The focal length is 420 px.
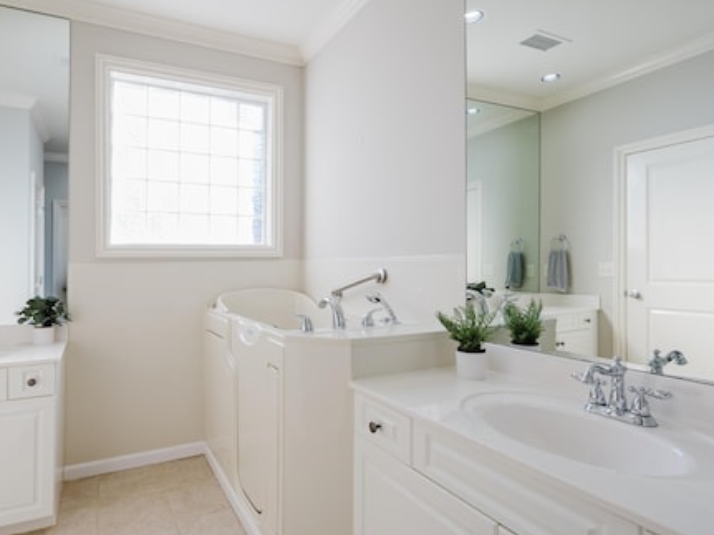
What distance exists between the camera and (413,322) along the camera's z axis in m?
1.99

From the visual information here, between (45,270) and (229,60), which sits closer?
(45,270)

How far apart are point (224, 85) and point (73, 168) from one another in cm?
110

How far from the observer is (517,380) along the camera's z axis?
1.56 meters

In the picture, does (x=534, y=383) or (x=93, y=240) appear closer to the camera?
(x=534, y=383)

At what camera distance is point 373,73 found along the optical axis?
228 centimetres

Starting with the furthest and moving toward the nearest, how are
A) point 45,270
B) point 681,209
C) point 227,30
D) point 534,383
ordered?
point 227,30, point 45,270, point 534,383, point 681,209

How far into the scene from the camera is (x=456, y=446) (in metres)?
1.07

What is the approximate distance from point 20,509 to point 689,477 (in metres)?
2.34

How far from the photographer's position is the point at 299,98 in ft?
9.93

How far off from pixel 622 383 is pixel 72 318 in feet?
8.47

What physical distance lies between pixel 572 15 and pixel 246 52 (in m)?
2.01

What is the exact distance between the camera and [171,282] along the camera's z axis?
257cm

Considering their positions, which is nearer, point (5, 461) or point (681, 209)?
point (681, 209)

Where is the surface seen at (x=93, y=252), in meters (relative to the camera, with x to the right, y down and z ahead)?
(-1.58, -0.09, 2.31)

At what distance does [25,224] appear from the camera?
213 cm

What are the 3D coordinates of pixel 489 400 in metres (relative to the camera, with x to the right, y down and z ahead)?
(0.38, 0.40, 1.34)

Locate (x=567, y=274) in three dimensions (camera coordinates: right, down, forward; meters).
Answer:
(0.71, 0.02, 1.58)

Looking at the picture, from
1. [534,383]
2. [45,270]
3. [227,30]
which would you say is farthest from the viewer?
[227,30]

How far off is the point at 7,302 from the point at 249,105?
1.96 metres

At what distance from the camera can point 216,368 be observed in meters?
2.35

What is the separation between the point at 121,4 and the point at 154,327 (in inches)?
75.6

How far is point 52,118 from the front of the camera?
222cm
